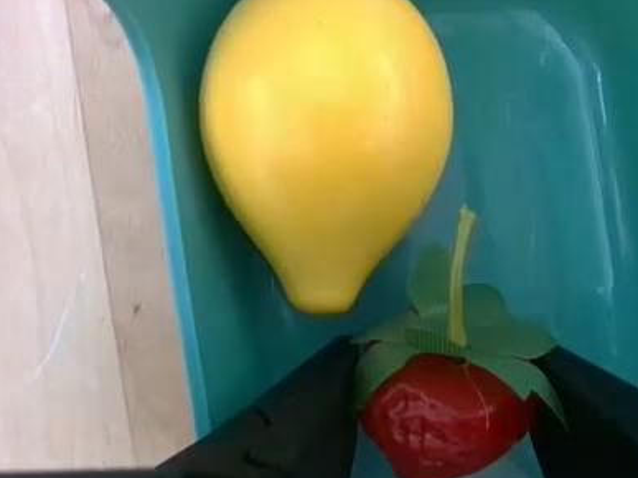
Nudge the small red strawberry at (x=449, y=384) a little rightward in the picture: are the yellow lemon-shaped toy at (x=323, y=83) and the small red strawberry at (x=449, y=384) then further apart or closer together?
[A] further apart [B] closer together
=> A
Spin the picture half a turn in its own plane. Which side of the yellow lemon-shaped toy at (x=323, y=83) is the small red strawberry at (x=449, y=384) on then, left or right?
[A] left [B] right
=> A
